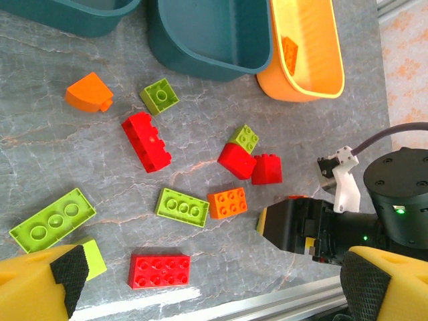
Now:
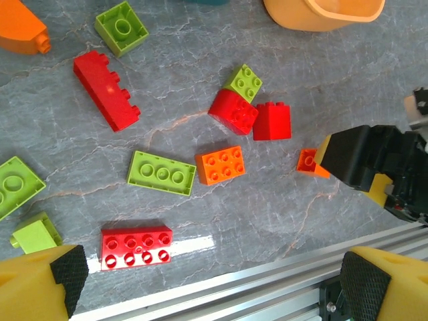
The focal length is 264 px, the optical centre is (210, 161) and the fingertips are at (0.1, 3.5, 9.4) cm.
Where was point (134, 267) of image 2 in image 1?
[160, 287]
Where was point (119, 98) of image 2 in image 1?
[158, 146]
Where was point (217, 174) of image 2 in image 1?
[226, 210]
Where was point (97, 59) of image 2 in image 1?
[145, 117]
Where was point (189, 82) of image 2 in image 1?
[204, 136]
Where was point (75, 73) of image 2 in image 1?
[123, 126]
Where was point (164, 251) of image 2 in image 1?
[184, 274]
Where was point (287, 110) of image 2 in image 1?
[278, 161]
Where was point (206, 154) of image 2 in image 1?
[217, 193]
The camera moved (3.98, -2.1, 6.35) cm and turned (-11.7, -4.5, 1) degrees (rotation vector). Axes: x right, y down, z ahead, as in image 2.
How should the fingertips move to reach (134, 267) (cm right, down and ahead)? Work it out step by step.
Same point in image 1: (160, 287)
Lens distortion: small
Without the rotation = (160, 287) rotated by (11.7, 4.5, -1) degrees = (186, 226)
Parallax in x = 186 − 134 = 52 px
Pixels from centre = 186 − 210 = -24 px
Depth = (focal length × move right − pixels from centre × move ahead) / parallax = (264 × 3.98 − (-24) × 6.35) / 52 = (1050.72 − (-152.4)) / 52 = 1203.12 / 52 = 23.1 cm
Right of the camera = (x − centre x) × depth / focal length = (134 − 210) × 23.1 / 264 = -6.7 cm
Down from the camera = (y − centre y) × depth / focal length = (267 − 161) × 23.1 / 264 = 9.3 cm
Offset = (right, down, depth) − fingertips = (-6.7, 9.3, 23.1) − (0.1, 3.5, 9.4) = (-6.8, 5.8, 13.7) cm
Would closing now pinch that exact spot? no
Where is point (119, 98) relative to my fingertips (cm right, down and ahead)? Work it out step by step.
Same point in image 1: (158, 146)
Lens distortion: small
Without the rotation = (158, 146) rotated by (11.7, 4.5, -1) degrees = (177, 92)
Parallax in x = 177 − 119 = 58 px
Pixels from centre = 177 − 210 = -33 px
Depth = (focal length × move right − pixels from centre × move ahead) / parallax = (264 × 3.98 − (-33) × 6.35) / 58 = (1050.72 − (-209.55)) / 58 = 1260.27 / 58 = 21.7 cm
Right of the camera = (x − centre x) × depth / focal length = (119 − 210) × 21.7 / 264 = -7.5 cm
Down from the camera = (y − centre y) × depth / focal length = (98 − 161) × 21.7 / 264 = -5.2 cm
Offset = (right, down, depth) − fingertips = (-7.5, -5.2, 21.7) − (0.1, 3.5, 9.4) = (-7.6, -8.7, 12.3) cm
Would closing now pinch that exact spot? no
